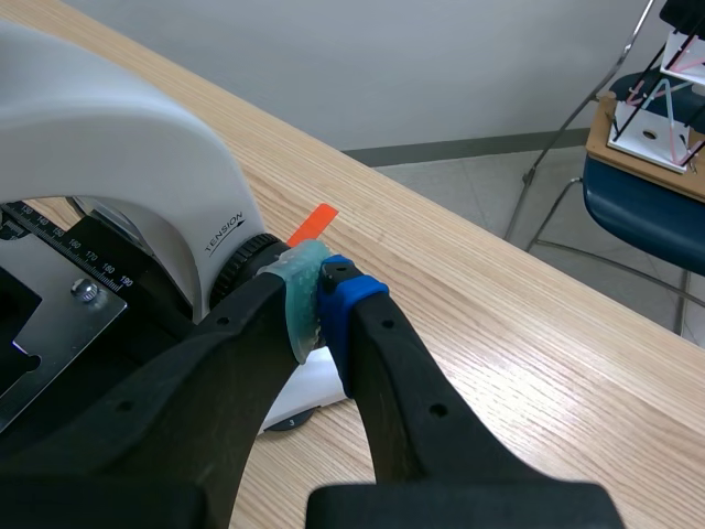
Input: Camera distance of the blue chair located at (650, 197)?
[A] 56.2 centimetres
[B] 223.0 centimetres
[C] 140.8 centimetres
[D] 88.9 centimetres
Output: D
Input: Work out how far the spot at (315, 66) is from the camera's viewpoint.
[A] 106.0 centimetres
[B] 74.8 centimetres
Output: A
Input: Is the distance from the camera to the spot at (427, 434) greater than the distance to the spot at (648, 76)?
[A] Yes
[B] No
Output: B
